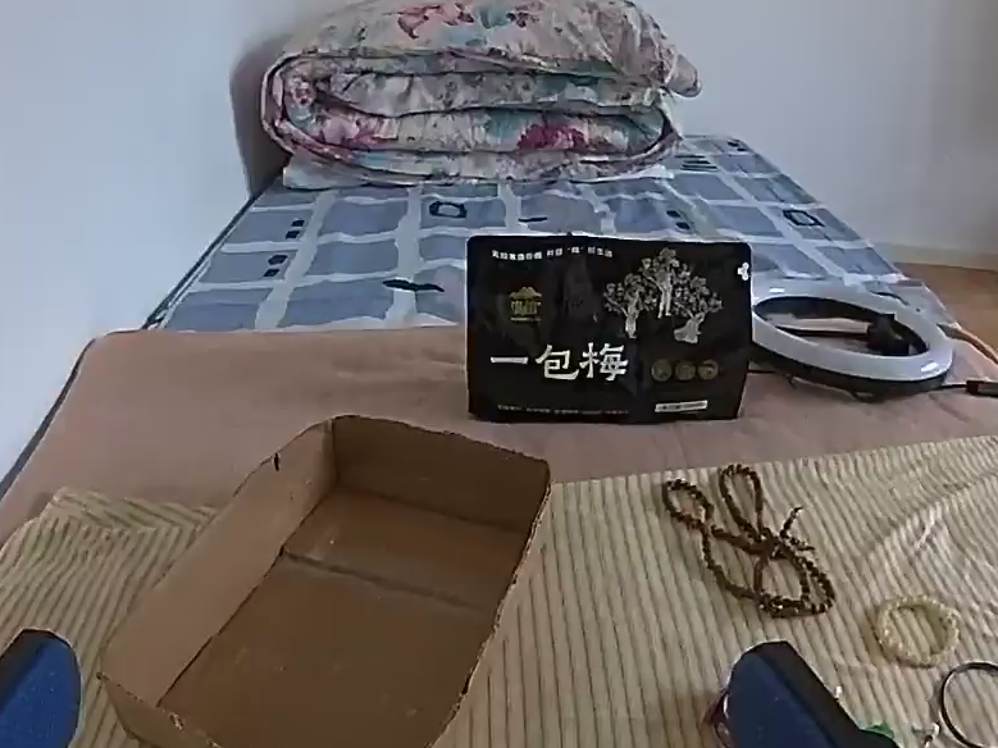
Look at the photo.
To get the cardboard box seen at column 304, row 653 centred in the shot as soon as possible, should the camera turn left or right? left
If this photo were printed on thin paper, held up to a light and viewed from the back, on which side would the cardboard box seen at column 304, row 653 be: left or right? right
